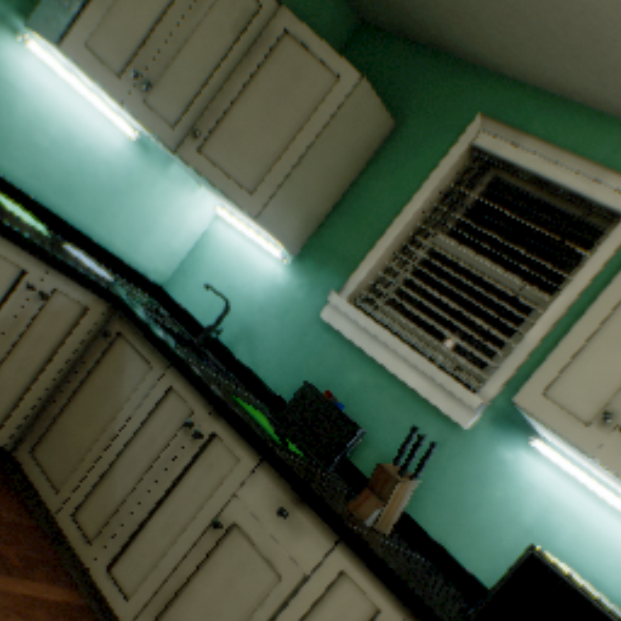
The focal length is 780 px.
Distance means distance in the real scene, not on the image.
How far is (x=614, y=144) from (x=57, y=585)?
250cm

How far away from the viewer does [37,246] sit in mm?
2741

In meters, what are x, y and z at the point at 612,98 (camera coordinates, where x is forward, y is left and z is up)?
(2.86, -1.03, 0.69)

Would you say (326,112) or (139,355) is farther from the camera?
(326,112)

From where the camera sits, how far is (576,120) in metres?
3.04

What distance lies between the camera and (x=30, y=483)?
3050 mm

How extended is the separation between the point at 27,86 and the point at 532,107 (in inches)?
75.5

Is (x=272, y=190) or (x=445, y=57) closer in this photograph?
(x=272, y=190)

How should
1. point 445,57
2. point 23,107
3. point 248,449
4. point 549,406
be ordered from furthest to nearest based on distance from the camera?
point 445,57 > point 23,107 > point 248,449 > point 549,406

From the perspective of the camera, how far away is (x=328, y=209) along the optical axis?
3494 mm

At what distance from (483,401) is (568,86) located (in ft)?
3.91

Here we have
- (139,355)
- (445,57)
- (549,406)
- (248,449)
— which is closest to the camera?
(549,406)

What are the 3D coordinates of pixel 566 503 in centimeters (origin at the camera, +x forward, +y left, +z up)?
(240, -81, -62)

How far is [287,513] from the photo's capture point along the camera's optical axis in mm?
2248

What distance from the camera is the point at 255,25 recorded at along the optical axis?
3.23 metres

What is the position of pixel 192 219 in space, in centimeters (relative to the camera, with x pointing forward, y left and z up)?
(383, 57, 40)

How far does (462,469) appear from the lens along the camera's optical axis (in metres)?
2.63

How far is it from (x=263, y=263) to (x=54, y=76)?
1.11 metres

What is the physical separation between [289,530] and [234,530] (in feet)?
0.71

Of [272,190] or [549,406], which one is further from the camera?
[272,190]

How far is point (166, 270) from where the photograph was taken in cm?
386

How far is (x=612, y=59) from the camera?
2.67m

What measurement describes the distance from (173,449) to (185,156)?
1245 mm
